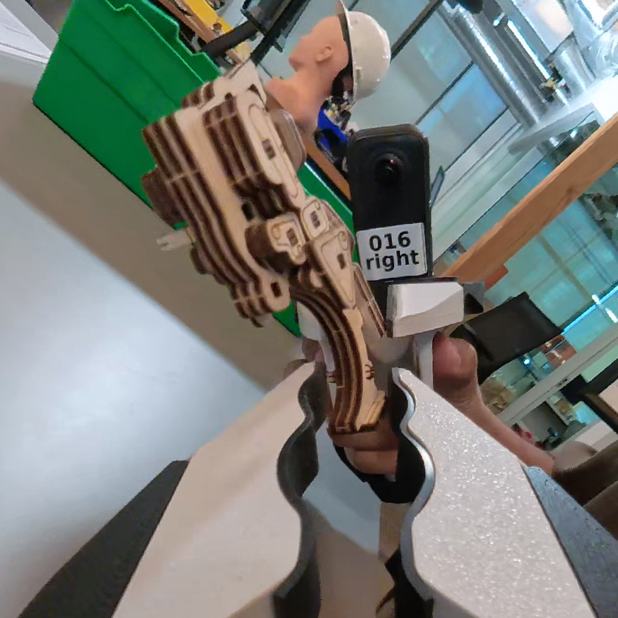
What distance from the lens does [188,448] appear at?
23.3 centimetres

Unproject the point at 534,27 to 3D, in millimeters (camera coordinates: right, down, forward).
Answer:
(2053, -2420, 4766)

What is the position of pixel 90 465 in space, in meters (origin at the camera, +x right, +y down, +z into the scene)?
(-0.083, 0.062, 0.186)

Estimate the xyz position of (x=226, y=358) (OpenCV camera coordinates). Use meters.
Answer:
(-0.054, 0.038, 0.335)

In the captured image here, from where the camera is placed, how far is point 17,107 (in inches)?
15.77

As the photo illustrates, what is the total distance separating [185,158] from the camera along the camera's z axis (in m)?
0.10

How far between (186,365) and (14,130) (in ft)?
0.65

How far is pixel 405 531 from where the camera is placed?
7.5 centimetres

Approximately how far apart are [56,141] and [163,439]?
0.892 feet

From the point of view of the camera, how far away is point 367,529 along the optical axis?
0.950ft

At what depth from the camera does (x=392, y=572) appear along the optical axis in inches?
13.27

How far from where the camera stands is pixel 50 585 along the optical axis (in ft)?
0.22

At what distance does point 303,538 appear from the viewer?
0.238 ft

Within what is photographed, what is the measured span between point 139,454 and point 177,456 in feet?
0.07

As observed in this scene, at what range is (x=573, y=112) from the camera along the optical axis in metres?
4.21
